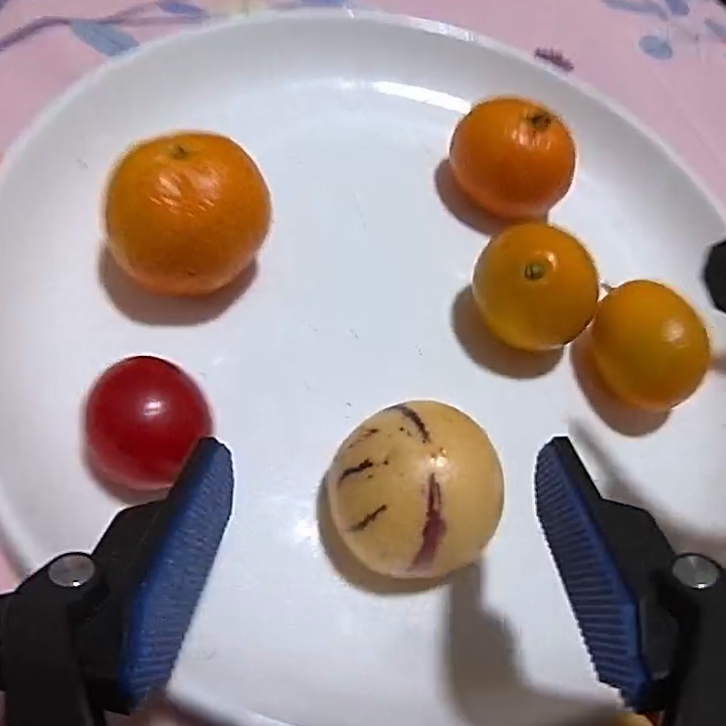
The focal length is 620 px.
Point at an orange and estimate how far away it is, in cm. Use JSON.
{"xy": [187, 199], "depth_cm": 14.9}
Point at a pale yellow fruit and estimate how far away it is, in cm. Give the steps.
Pixel: (416, 481)
Edges: (327, 489), (503, 489)
Size in pixels = 503 − 327 = 176 px
Physical size ≈ 3.8 cm
Depth = focal length × physical size ÷ size in pixels = 620 × 3.8 ÷ 176 = 13.4 cm
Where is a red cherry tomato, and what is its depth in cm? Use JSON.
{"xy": [148, 417], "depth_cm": 12.4}
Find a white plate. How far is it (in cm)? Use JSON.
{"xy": [343, 105], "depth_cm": 23.8}
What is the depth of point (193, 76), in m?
0.211
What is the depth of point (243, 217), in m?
0.158
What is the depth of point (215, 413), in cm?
15.7
